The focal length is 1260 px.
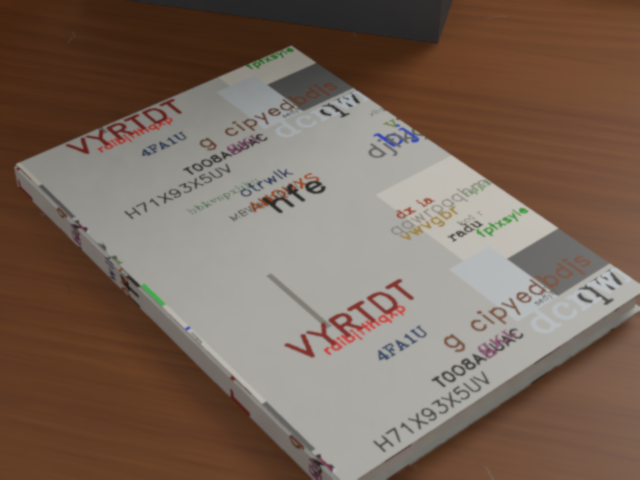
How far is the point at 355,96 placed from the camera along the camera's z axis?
1.754 feet

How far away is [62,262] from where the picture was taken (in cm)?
47.1

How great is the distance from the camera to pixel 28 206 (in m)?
0.496

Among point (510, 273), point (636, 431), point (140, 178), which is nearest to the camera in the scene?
point (636, 431)

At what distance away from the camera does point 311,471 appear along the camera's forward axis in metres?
0.394

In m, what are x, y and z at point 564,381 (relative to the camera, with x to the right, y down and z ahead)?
(0.083, 0.048, 0.427)

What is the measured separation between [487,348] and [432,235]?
6.0 centimetres

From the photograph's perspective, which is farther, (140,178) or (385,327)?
(140,178)

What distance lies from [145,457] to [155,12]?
0.272 m

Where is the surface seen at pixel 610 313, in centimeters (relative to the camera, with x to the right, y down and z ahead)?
(10.1, 2.5, 43.7)

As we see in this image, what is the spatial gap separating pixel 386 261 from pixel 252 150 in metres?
0.084

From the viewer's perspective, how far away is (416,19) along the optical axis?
0.580 meters

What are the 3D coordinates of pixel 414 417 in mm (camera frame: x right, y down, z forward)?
(30, 56, 400)

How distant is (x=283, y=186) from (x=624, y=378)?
0.486 ft

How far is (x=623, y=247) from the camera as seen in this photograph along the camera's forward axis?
1.571 ft

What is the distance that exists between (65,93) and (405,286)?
196 millimetres

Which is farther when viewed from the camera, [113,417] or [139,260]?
[139,260]

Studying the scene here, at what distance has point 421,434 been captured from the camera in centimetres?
39.5

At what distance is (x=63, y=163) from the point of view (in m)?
0.499

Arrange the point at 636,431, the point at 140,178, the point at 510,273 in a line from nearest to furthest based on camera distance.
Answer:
the point at 636,431, the point at 510,273, the point at 140,178

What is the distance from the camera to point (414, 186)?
1.604ft

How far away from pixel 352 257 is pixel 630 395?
10.9cm
